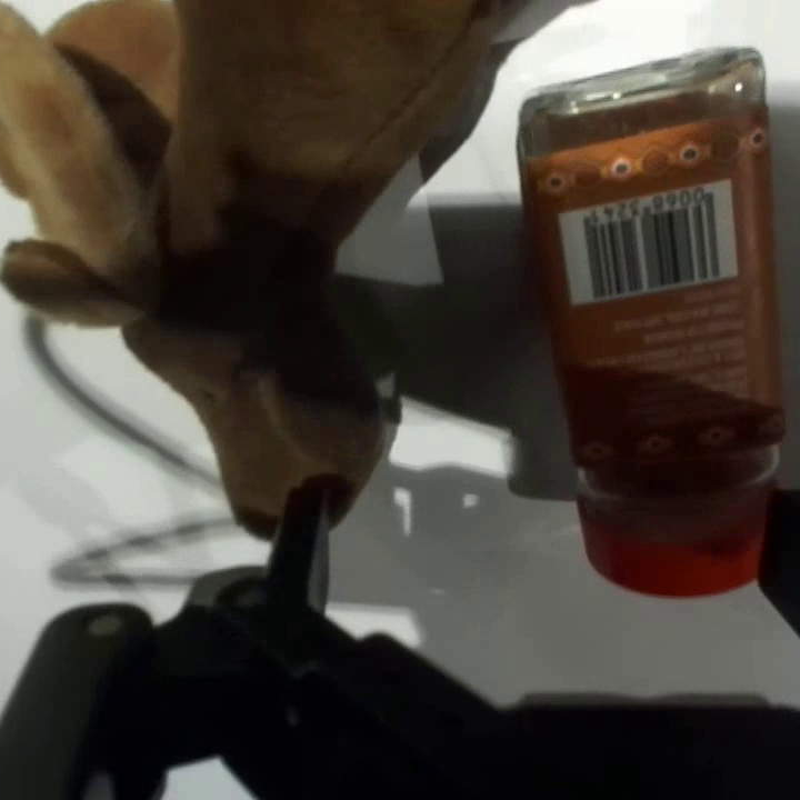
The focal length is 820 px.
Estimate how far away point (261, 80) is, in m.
0.14
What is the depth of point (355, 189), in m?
0.16
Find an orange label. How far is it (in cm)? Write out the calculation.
Pixel: (663, 290)
Opposite edges: (642, 135), (689, 457)
Apparent span = √((689 − 642)² + (457 − 135)²) = 325 px
Physical span ≈ 6.2 cm
Distance = focal length × physical span ÷ apparent span = 820 × 6.2 ÷ 325 = 15.6 cm
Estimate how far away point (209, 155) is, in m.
0.15
